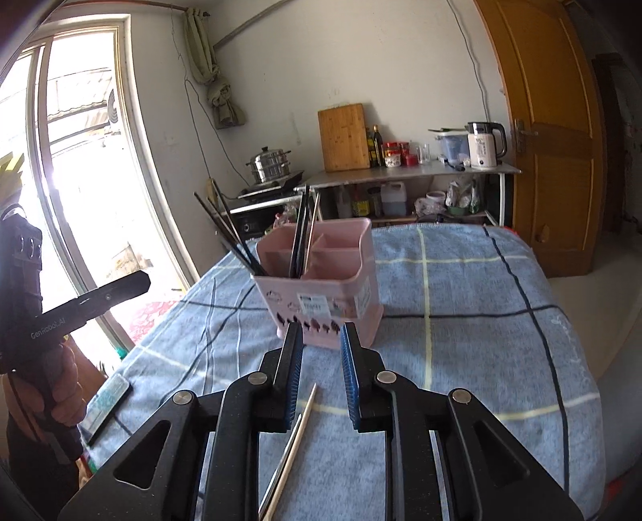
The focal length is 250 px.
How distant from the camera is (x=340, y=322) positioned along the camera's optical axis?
29.4 cm

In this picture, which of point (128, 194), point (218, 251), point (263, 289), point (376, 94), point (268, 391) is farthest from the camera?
point (128, 194)

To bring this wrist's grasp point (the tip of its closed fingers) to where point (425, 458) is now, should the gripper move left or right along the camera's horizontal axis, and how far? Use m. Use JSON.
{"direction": "right", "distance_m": 0.025}

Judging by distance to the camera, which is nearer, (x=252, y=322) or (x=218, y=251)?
(x=252, y=322)

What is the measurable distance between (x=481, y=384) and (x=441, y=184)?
59.68 inches

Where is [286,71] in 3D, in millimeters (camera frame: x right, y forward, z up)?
(-228, 1311, 1383)

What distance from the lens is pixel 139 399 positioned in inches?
10.96

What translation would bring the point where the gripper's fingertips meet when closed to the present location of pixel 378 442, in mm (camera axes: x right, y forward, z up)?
(56, 61, -130)

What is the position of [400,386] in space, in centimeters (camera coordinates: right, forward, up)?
(2.7, 7.2, -3.9)

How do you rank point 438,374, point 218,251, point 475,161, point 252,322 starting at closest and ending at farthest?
1. point 438,374
2. point 252,322
3. point 475,161
4. point 218,251

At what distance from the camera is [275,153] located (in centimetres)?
138.8

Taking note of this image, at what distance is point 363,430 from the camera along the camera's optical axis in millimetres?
65

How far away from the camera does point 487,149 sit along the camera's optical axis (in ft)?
2.83

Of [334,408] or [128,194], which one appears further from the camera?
[128,194]

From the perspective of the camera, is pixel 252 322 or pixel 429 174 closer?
pixel 252 322

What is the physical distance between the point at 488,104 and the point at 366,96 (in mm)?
818

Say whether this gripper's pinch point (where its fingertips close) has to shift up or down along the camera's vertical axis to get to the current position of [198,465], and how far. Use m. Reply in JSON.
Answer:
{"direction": "down", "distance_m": 0.019}

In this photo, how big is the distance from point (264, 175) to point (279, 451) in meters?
1.48

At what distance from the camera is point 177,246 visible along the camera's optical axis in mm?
1382

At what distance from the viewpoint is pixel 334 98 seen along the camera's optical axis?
1351 millimetres

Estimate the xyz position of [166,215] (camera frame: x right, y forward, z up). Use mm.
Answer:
(-933, 1277, 326)

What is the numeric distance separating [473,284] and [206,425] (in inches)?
15.71

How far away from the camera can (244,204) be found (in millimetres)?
1463

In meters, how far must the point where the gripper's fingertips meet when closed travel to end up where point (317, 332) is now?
0.20

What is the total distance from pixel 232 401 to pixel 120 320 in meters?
2.85

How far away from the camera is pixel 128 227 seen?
2756 mm

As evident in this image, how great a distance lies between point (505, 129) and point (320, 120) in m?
1.25
